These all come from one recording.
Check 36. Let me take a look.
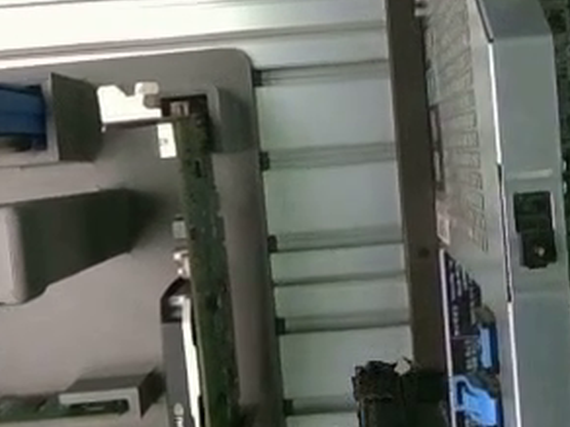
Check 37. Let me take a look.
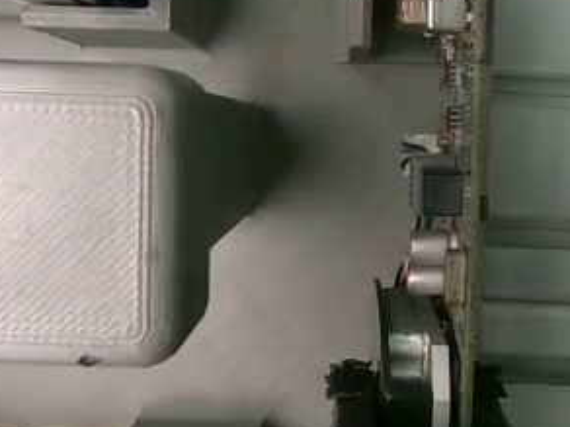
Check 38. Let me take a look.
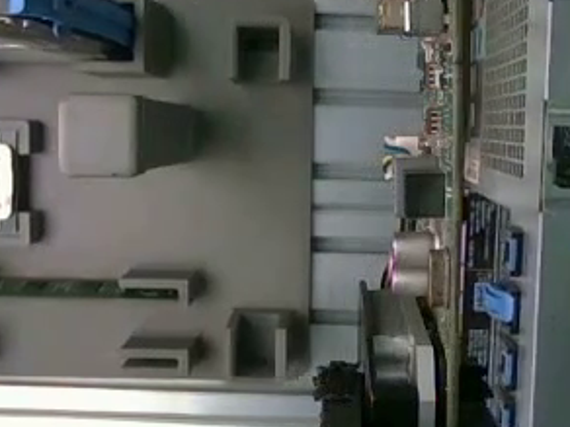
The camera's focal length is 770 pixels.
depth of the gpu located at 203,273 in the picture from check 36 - 30.5 centimeters
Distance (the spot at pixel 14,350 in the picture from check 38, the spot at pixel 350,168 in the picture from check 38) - 20.6 centimeters
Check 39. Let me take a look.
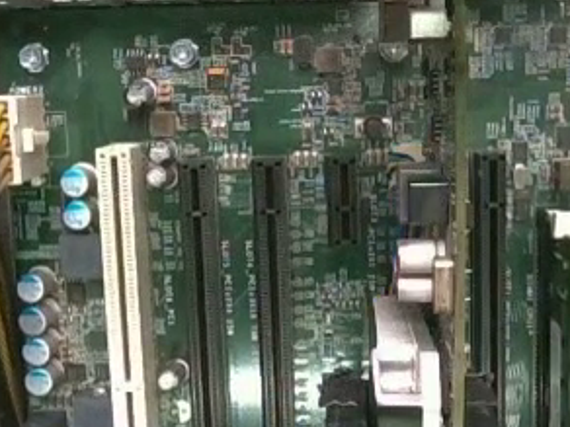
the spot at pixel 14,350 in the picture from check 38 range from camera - 43.3 centimeters
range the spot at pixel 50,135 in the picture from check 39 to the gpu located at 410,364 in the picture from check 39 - 13.5 centimeters
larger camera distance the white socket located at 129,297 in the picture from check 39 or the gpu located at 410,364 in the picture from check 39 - the white socket
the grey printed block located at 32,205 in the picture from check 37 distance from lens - 7.2 centimeters
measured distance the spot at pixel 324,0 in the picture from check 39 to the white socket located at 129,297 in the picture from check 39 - 9.8 centimeters
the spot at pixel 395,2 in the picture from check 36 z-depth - 34.1 centimeters
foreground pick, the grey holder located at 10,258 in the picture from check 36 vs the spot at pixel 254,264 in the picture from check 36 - the grey holder located at 10,258 in the picture from check 36
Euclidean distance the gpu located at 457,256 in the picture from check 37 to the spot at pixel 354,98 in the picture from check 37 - 8.4 centimeters
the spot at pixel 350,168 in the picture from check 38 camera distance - 41.1 centimeters
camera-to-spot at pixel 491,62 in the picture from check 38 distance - 33.0 centimeters
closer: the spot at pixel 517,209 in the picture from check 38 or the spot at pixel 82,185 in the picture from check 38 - the spot at pixel 517,209 in the picture from check 38
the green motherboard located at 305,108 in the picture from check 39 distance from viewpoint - 21.7 centimeters
